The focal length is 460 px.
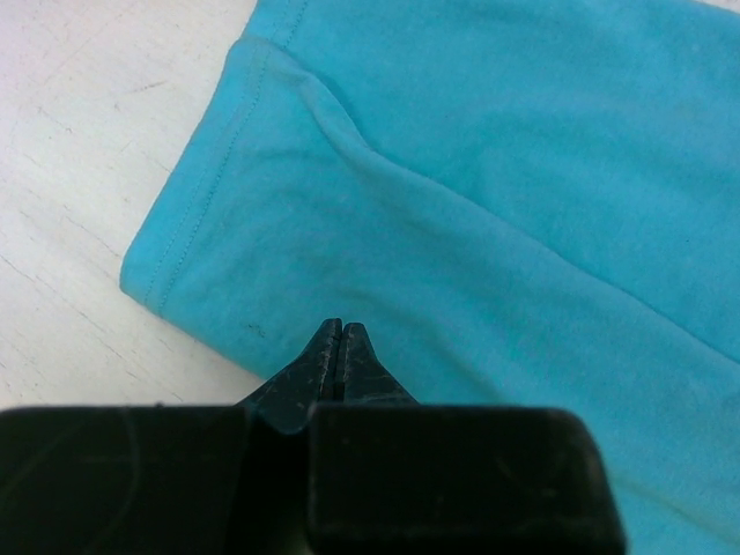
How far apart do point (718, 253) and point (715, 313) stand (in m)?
0.020

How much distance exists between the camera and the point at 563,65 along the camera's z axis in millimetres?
159

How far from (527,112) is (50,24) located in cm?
21.3

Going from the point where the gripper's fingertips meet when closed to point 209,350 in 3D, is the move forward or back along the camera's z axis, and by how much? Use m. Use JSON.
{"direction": "forward", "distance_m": 0.038}

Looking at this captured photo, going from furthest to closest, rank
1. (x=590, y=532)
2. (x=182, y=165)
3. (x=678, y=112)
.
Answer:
1. (x=182, y=165)
2. (x=678, y=112)
3. (x=590, y=532)

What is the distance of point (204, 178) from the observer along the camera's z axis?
18.3 centimetres

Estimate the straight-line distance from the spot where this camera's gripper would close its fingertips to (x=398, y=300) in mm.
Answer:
28

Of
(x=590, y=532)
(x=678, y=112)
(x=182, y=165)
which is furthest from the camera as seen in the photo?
(x=182, y=165)

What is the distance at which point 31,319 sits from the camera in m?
0.205

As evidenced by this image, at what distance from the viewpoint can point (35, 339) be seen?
20.4cm

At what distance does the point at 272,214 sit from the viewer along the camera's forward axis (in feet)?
0.585

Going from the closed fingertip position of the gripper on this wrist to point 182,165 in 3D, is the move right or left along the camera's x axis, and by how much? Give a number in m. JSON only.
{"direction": "left", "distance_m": 0.068}

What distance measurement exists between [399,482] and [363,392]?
5.7 centimetres

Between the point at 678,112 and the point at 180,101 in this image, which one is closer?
the point at 678,112

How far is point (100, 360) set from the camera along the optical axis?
7.77 inches

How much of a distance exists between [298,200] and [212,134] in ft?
0.152

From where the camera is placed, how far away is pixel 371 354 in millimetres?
114

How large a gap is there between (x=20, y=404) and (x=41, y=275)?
6.0cm

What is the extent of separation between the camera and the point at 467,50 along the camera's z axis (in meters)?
0.166

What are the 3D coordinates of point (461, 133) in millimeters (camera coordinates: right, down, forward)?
(37, -55, 167)

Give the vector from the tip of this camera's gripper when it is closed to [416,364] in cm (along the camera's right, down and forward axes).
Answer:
(2.6, 1.4, 1.8)

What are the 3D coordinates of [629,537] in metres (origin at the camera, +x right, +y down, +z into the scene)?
(0.092, 0.087, 0.153)

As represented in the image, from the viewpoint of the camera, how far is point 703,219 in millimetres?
152

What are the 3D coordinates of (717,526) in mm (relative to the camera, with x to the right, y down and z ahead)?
(117, 80, 148)

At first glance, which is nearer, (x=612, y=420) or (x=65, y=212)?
(x=612, y=420)

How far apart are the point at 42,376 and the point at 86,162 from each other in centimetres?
9.8

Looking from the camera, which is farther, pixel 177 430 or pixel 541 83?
pixel 541 83
